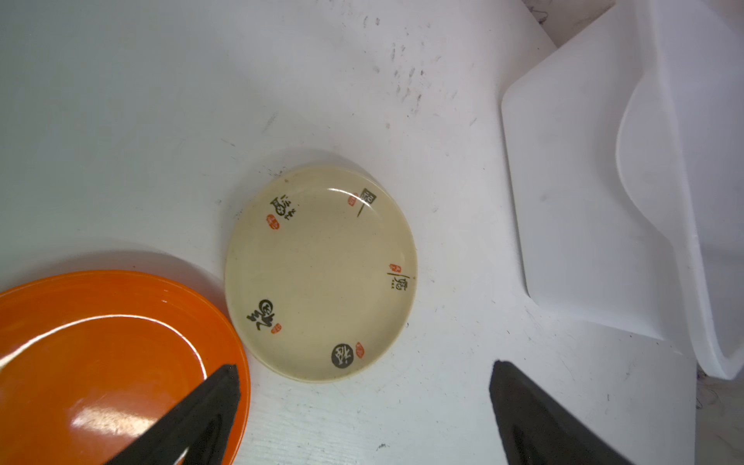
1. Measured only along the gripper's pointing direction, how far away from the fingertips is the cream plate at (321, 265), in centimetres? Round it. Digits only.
12
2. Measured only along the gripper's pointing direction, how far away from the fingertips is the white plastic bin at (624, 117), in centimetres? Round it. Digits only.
15
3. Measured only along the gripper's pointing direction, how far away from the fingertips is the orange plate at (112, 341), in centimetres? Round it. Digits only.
5
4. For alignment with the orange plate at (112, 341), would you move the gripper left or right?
left
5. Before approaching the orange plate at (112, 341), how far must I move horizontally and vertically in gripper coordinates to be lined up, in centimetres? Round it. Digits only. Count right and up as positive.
-14, -3
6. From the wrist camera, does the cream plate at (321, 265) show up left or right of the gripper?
left
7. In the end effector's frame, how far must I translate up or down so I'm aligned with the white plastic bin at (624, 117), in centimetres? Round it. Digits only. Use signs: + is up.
7
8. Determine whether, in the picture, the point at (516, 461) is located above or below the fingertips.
Below
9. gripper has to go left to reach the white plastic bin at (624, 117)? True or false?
False
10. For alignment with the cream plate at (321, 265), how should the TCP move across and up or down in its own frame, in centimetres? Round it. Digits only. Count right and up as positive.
-3, -3
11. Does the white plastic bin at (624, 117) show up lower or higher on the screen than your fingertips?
Higher
